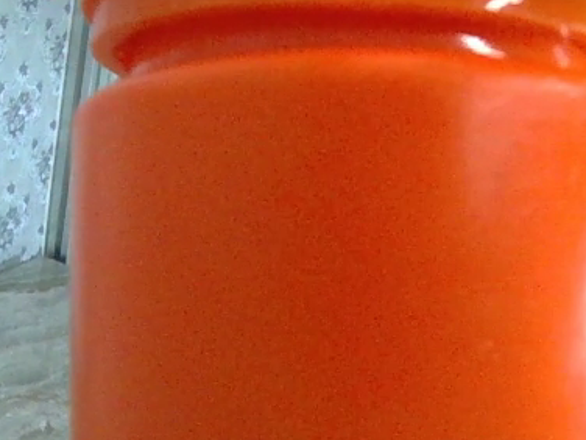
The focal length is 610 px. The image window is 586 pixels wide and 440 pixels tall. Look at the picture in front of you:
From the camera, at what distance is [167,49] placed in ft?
0.183

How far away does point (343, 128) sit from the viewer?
0.047 m

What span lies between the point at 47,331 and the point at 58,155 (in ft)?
0.781

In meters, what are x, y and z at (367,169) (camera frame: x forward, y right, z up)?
(0.047, 0.006, 0.004)

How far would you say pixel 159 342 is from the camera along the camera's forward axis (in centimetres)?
5.1

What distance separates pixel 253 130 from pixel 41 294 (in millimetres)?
662

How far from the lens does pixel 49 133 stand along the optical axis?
2.367 ft

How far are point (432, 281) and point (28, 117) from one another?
706 millimetres

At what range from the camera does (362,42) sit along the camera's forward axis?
0.050 m

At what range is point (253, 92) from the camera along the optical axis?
0.158ft

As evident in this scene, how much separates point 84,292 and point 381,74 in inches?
1.30

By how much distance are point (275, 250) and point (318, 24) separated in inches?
0.74

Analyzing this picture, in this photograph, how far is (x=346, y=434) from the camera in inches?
1.85

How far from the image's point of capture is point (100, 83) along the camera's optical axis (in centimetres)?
72.0

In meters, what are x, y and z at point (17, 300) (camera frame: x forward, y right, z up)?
(0.634, -0.273, -0.080)

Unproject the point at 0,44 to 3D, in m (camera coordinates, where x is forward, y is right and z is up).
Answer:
(0.612, -0.279, 0.168)

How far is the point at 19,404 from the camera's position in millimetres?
492

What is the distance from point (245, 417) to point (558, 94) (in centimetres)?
3.6
